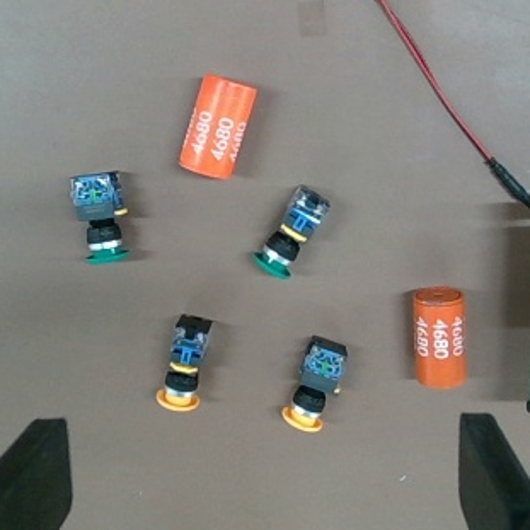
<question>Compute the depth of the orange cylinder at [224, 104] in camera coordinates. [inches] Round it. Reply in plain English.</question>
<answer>Depth: 21 inches.</answer>
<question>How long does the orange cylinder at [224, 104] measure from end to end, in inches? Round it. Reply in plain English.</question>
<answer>Approximately 3 inches.</answer>
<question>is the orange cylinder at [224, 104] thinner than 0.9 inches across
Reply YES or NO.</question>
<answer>NO</answer>
